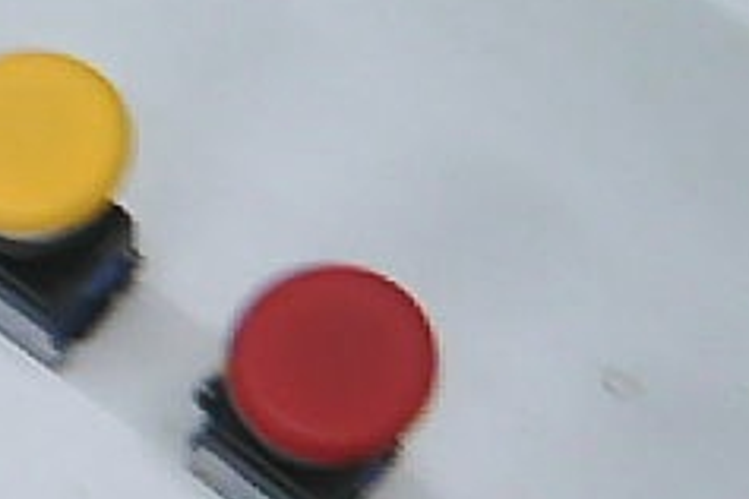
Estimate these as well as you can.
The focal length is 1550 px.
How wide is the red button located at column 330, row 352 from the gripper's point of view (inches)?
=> Roughly 1.4 inches
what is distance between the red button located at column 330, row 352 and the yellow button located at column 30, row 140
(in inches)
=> Roughly 2.7 inches
